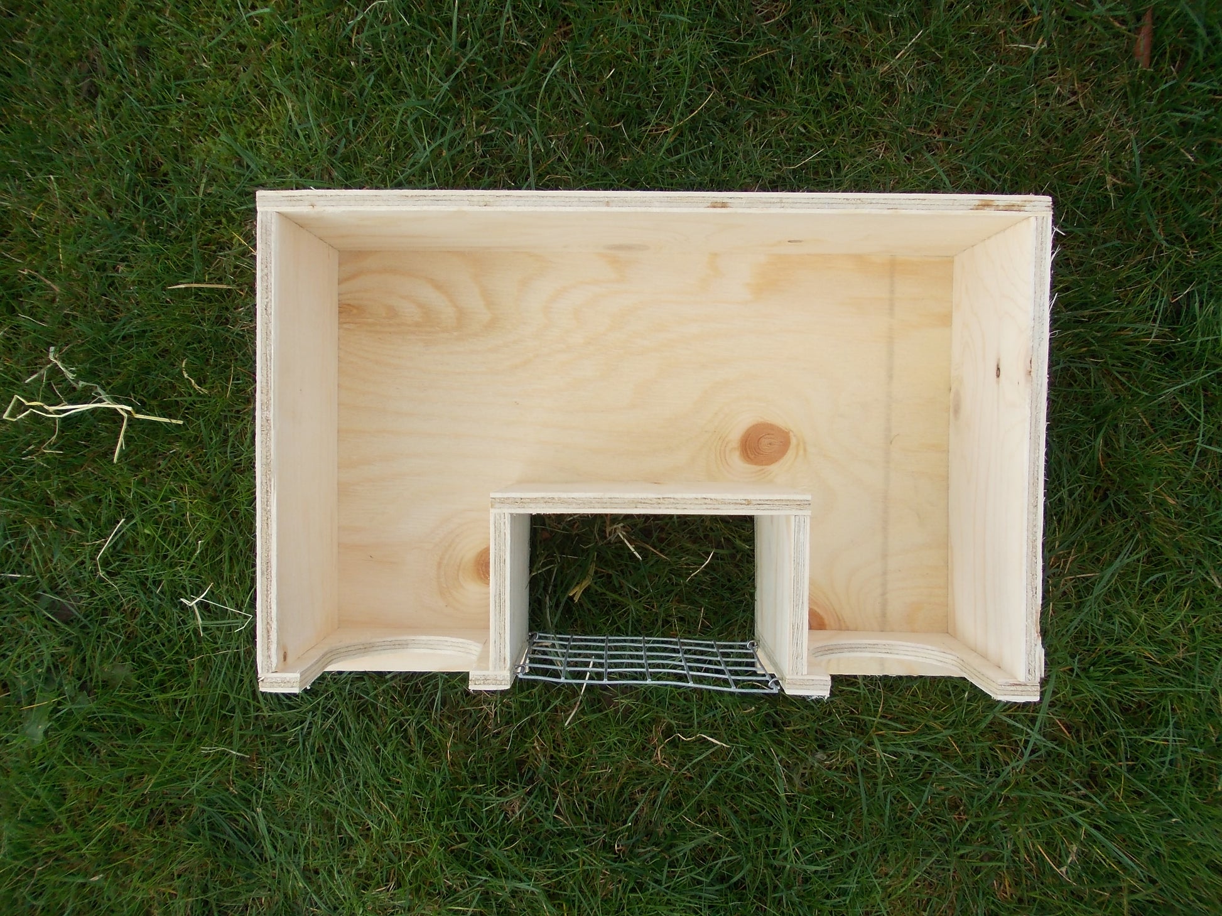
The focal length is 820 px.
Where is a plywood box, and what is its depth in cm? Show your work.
Position in the image: (654, 410)
Edge pixels: (263, 410), (1039, 417)
Size in pixels = sqrt((1039 - 263)^2 + (417 - 410)^2) = 776 px
Real size ≈ 46.7 cm
Distance = focal length * real size / size in pixels = 820 * 46.7 / 776 = 49.3 cm
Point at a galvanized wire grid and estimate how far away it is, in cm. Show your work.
Position in the image: (647, 662)
Edge pixels: (524, 657), (773, 674)
Size in pixels = sqrt((773 - 524)^2 + (674 - 657)^2) = 250 px
Real size ≈ 17.3 cm
Distance = focal length * real size / size in pixels = 820 * 17.3 / 250 = 56.7 cm
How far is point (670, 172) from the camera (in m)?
0.594
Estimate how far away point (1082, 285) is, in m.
0.593
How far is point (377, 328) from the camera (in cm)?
49.6
